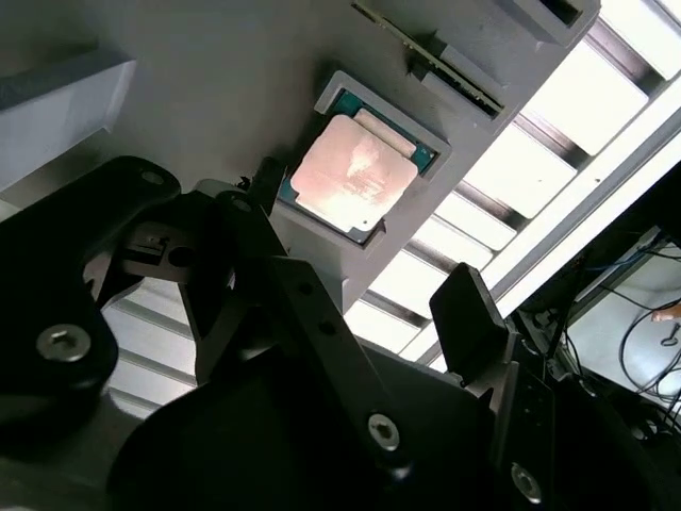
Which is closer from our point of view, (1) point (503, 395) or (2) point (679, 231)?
(1) point (503, 395)

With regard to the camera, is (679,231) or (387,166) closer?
(387,166)

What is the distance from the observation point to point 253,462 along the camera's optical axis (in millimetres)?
59

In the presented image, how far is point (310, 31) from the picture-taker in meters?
0.160

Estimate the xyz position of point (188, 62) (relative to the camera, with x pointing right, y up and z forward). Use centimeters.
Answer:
(-5.9, 7.6, 16.6)

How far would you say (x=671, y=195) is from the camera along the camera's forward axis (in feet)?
2.866

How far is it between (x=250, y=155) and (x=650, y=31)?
17.1cm

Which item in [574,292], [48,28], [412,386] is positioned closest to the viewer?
[412,386]

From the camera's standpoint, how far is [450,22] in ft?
0.517

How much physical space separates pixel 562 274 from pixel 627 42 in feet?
3.699

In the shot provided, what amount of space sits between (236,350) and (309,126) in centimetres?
11.4

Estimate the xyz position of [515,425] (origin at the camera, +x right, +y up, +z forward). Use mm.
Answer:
(33, -32, 78)

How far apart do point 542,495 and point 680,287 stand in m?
1.373

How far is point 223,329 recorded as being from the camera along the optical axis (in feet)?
0.319

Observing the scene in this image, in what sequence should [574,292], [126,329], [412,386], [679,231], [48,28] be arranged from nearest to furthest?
[412,386] < [48,28] < [126,329] < [679,231] < [574,292]

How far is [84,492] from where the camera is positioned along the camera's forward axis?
0.051 metres

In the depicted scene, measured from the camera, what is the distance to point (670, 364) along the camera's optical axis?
1.292 meters

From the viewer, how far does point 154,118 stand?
17.8cm

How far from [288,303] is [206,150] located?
129mm

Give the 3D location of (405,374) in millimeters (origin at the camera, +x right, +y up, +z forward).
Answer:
(14, -25, 87)

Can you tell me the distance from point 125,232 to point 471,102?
0.125m

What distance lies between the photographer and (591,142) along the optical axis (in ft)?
0.628
